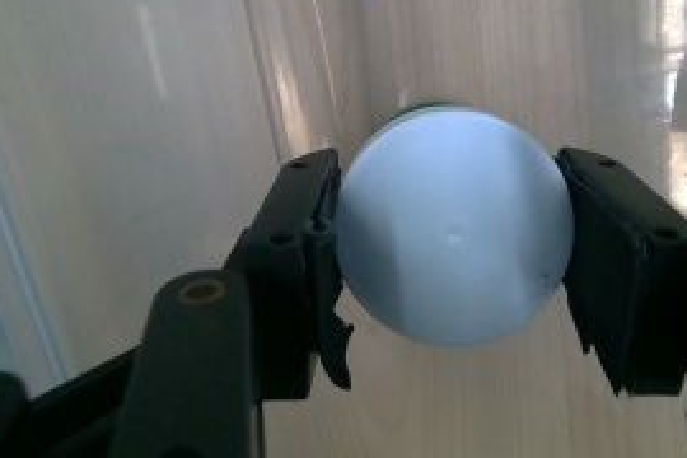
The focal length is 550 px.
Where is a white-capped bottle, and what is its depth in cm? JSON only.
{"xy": [454, 222], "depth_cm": 8.9}
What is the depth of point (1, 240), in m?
0.157
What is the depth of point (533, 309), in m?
0.091
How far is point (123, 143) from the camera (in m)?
0.148
